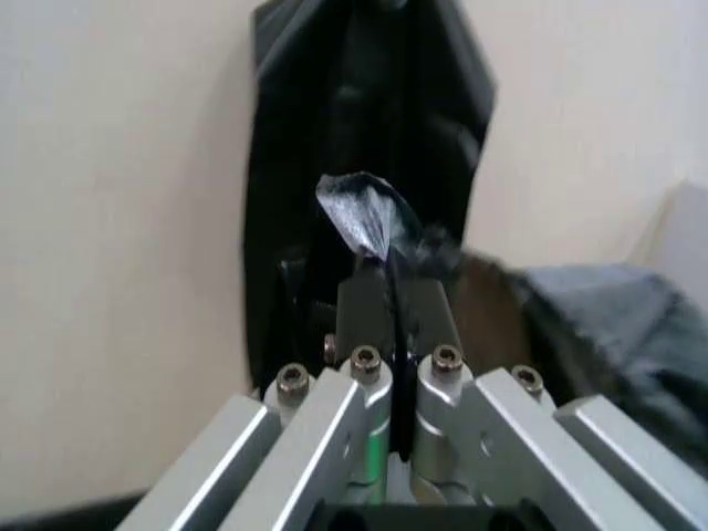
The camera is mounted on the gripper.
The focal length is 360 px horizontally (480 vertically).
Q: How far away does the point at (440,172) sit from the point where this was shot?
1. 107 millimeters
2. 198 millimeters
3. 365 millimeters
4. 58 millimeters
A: 3.
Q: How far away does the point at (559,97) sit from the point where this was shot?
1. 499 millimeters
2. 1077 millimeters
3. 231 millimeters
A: 1.
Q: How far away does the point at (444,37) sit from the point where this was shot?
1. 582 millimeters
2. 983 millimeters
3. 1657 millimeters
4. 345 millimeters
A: 4.
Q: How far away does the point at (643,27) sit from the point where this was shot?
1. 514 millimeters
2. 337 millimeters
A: 1.
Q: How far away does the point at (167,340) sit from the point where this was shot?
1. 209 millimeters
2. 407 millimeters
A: 2.
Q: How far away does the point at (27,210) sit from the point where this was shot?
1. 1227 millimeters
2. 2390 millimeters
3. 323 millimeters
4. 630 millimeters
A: 3.
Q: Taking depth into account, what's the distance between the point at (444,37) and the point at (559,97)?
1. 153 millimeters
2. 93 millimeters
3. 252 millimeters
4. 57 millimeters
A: 3.
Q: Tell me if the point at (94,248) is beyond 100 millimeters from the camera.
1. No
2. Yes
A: 2.
